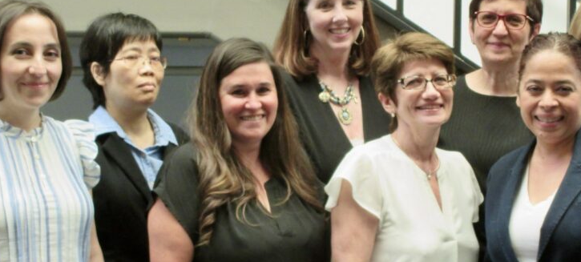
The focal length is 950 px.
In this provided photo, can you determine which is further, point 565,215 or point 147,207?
point 147,207

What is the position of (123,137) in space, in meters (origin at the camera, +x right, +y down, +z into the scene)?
(-0.48, 0.02, 2.77)

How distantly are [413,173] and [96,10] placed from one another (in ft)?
6.29

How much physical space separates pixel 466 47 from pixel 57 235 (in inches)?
118

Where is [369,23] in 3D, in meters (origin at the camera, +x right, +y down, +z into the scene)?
(0.25, -0.34, 3.02)

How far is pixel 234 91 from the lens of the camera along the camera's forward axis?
2.44 meters

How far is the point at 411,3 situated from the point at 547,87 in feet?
8.59

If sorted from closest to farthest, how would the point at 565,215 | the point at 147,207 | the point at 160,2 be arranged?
1. the point at 565,215
2. the point at 147,207
3. the point at 160,2

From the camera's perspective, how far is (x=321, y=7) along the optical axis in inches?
115

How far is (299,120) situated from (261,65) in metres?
0.40

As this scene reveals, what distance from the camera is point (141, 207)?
2.66 meters

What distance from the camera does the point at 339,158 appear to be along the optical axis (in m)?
2.77

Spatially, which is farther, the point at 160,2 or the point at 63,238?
the point at 160,2

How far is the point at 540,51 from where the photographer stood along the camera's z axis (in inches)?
88.4

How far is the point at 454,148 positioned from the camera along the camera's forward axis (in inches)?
110

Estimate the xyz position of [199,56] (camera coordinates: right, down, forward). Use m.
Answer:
(-0.41, -0.33, 4.30)

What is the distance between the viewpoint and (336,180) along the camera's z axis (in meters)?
2.41

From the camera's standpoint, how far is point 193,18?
400 centimetres

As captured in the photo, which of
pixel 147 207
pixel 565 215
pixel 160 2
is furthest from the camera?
pixel 160 2

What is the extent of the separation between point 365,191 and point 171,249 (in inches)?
19.7

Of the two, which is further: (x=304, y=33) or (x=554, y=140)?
(x=304, y=33)

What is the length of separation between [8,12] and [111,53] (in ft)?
1.89

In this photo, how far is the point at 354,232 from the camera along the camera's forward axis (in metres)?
2.39
